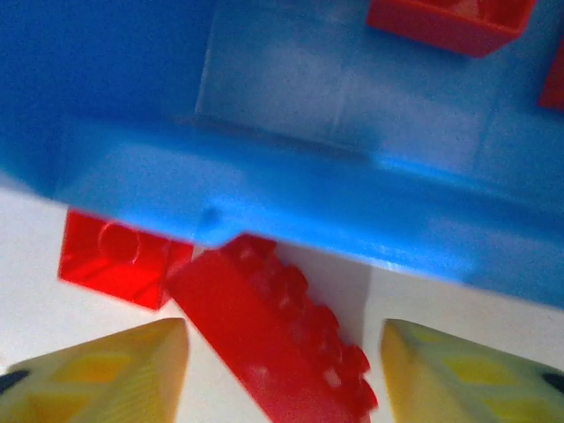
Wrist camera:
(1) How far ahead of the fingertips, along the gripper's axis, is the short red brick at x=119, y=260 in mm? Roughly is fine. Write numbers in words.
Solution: ten millimetres
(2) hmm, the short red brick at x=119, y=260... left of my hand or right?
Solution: left
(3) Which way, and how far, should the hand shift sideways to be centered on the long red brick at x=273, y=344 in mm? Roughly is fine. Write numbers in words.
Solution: left: three millimetres
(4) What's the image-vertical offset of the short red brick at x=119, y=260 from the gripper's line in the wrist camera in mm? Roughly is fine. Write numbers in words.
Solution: up: eighteen millimetres
